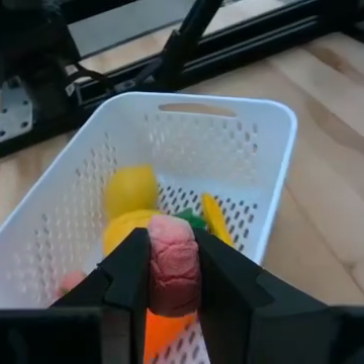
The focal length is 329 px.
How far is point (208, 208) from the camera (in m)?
0.257
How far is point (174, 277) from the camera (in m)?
0.086
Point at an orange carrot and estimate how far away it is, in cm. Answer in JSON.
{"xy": [162, 325], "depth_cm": 20.3}
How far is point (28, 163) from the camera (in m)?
0.388
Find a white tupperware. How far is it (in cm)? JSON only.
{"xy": [217, 103], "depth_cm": 23.6}
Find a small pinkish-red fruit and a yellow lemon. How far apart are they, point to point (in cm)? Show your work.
Small pinkish-red fruit: pixel (173, 243), depth ≈ 9.1 cm
Yellow lemon: pixel (130, 187), depth ≈ 26.1 cm
Gap in the image plane ≈ 2.1 cm
Depth gap = 26.1 - 9.1 = 17.0 cm
Straight-line distance = sqrt(gap in the image plane^2 + depth gap^2) = sqrt(2.1^2 + 17.0^2) = 17.1 cm
